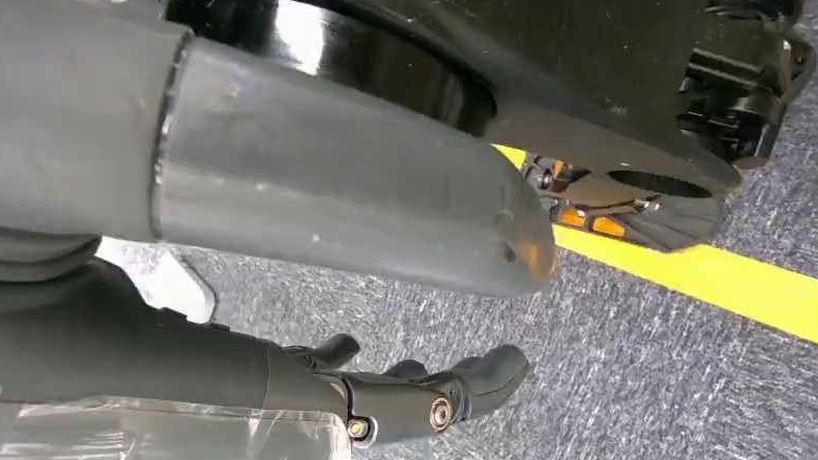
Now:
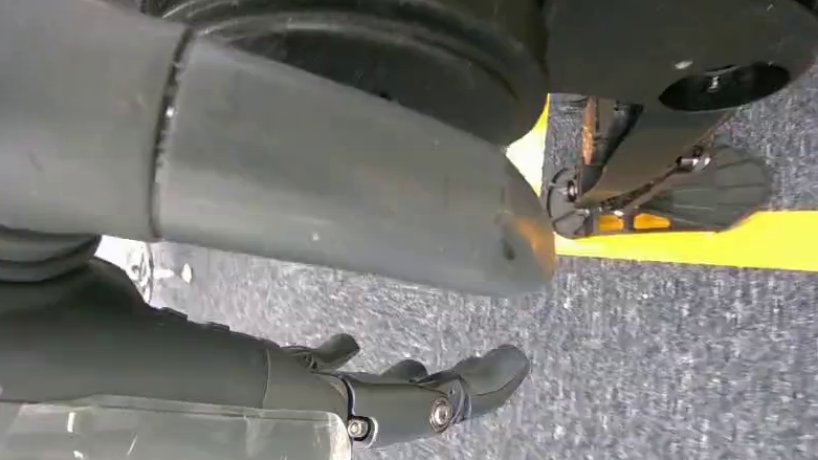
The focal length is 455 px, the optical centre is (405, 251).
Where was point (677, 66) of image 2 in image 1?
[621, 163]
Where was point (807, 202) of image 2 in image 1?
[744, 248]
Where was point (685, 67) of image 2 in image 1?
[628, 166]
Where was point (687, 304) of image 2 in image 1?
[615, 308]
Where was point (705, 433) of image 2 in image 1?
[593, 416]
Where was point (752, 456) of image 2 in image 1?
[623, 443]
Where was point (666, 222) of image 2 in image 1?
[622, 230]
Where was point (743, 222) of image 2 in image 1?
[686, 250]
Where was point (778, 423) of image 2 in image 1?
[652, 423]
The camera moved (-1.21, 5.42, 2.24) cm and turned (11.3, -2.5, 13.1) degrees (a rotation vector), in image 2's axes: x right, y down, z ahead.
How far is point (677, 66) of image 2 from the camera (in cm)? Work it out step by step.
Same point in image 1: (621, 163)
Lens distortion: small
Corrected for the turn = (621, 163) rotated by (-11.3, 2.5, -13.1) degrees = (624, 204)
Parallax in y = 204 - 66 = 138 px
Pixels from centre = 204 - 251 = -47 px
Depth = (focal length · move down - pixels from centre · move ahead) / parallax = (455 · 5.42 - (-47) · 2.24) / 138 = (2466.1 - (-105.28)) / 138 = 2571.38 / 138 = 18.6 cm
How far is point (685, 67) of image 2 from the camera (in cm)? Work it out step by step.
Same point in image 1: (628, 166)
Lens distortion: small
Corrected for the turn = (628, 166) rotated by (-11.3, 2.5, -13.1) degrees = (631, 205)
Parallax in y = 205 - 67 = 138 px
Pixels from centre = 205 - 251 = -46 px
Depth = (focal length · move down - pixels from centre · move ahead) / parallax = (455 · 5.42 - (-46) · 2.24) / 138 = (2466.1 - (-103.04)) / 138 = 2569.14 / 138 = 18.6 cm
